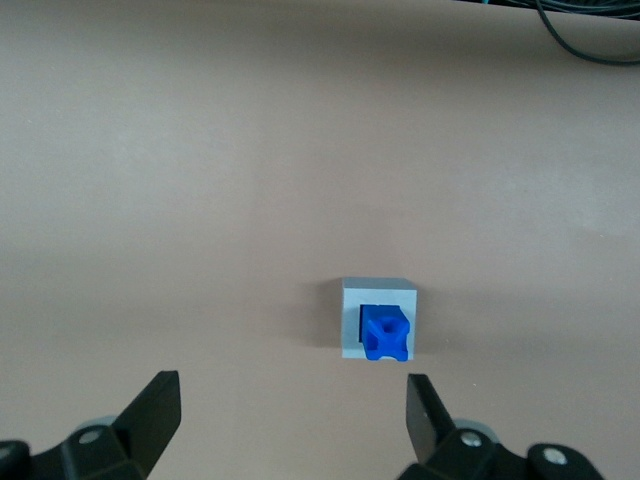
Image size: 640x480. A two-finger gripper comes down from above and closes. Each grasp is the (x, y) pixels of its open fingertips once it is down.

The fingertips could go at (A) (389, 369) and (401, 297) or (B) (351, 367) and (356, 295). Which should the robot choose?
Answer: A

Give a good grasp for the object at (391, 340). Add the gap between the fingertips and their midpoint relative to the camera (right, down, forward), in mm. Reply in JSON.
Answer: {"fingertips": [[375, 364], [417, 310]], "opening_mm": 79, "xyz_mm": [82, 111, 440]}

